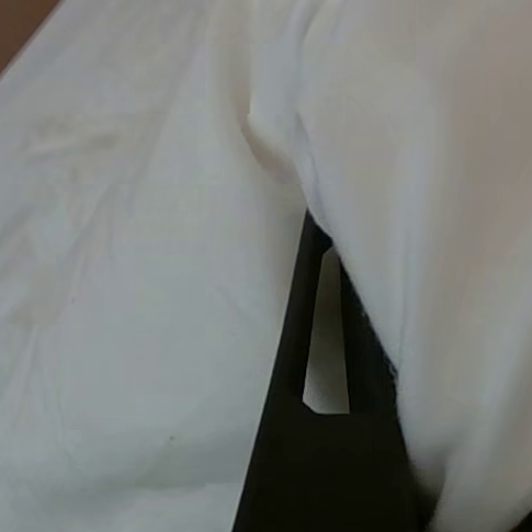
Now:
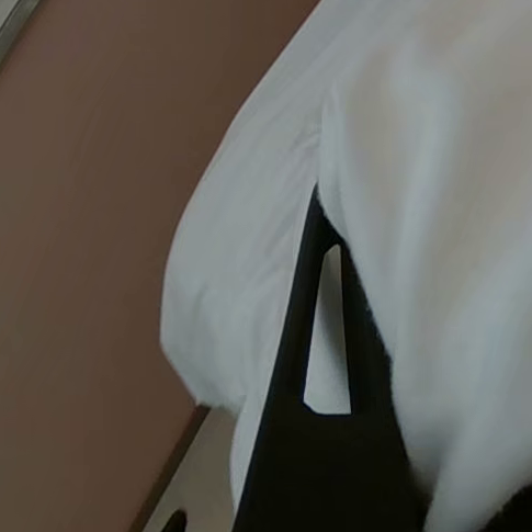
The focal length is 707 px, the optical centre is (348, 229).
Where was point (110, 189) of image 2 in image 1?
out of view
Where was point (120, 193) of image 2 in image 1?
out of view
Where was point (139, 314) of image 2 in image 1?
out of view
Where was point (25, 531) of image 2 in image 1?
out of view
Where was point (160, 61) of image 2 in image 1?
out of view
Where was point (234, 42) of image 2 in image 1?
out of view
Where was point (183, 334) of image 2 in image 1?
out of view
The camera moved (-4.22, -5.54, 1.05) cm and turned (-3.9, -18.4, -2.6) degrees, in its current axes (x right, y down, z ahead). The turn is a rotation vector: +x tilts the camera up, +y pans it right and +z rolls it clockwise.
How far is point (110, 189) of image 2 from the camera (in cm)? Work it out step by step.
In image 1: out of view, so can't triangulate
Depth by eye ≈ 169.7 cm
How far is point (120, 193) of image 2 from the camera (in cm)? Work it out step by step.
In image 1: out of view, so can't triangulate
Depth by eye ≈ 171.0 cm
